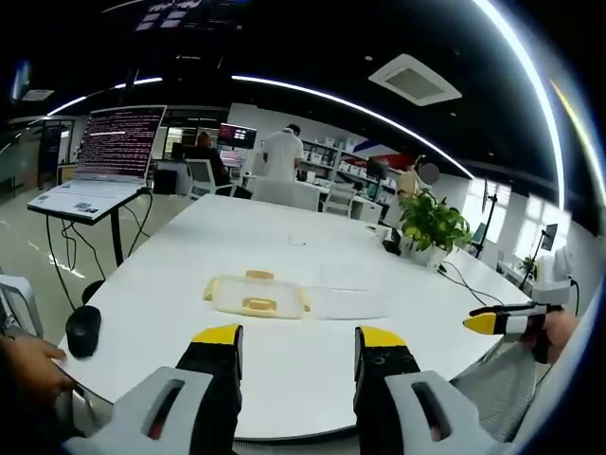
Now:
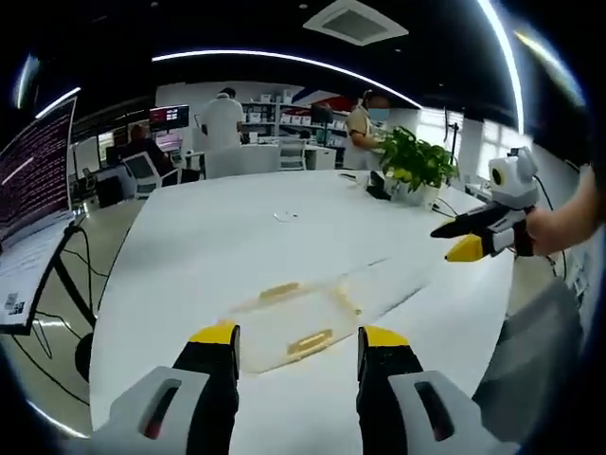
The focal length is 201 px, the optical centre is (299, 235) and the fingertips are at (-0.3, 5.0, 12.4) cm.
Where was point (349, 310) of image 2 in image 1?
[301, 304]
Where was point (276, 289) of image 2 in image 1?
[256, 272]
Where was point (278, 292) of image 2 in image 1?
[258, 276]
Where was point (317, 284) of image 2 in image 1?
[290, 284]
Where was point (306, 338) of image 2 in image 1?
[256, 299]
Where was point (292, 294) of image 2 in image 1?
[267, 282]
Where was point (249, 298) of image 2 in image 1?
[239, 275]
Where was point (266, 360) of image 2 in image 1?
[227, 306]
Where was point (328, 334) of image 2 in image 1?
[272, 304]
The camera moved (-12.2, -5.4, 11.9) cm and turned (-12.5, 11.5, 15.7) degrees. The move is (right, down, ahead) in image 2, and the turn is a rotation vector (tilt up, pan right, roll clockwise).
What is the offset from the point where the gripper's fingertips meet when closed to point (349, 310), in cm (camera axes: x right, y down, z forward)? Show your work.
In image 1: (301, 304)
Lens distortion: small
Corrected for the turn = (301, 304) rotated by (12.5, -11.5, -15.7) degrees = (274, 261)
Disparity in x = 274 - 349 = -75 px
Pixels from centre = 274 - 299 = -25 px
Depth = (focal length · move right - pixels from centre · move ahead) / disparity = (201 · (-12.2) - (-25) · 11.9) / (-75) = (-2452.2 - (-297.5)) / (-75) = -2154.7 / (-75) = 28.7 cm
Right of the camera ≈ 7.8 cm
Down from the camera ≈ 11.6 cm
Offset = (right, down, depth) - fingertips = (7.8, 11.6, 28.7) - (-0.3, 5.0, 12.4) = (8.1, 6.6, 16.3) cm
Is that point where the fingertips would close? no
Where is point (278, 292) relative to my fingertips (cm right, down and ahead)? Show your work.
In image 1: (258, 276)
Lens distortion: small
Corrected for the turn = (258, 276) rotated by (12.5, -11.5, -15.7) degrees = (223, 249)
Disparity in x = 223 - 278 = -55 px
Pixels from centre = 223 - 299 = -76 px
Depth = (focal length · move right - pixels from centre · move ahead) / disparity = (201 · (-12.2) - (-76) · 11.9) / (-55) = (-2452.2 - (-904.4)) / (-55) = -1547.8 / (-55) = 28.1 cm
Right of the camera ≈ -3.0 cm
Down from the camera ≈ 8.3 cm
Offset = (right, down, depth) - fingertips = (-3.0, 8.3, 28.1) - (-0.3, 5.0, 12.4) = (-2.7, 3.3, 15.7) cm
Is that point where the fingertips would close? no
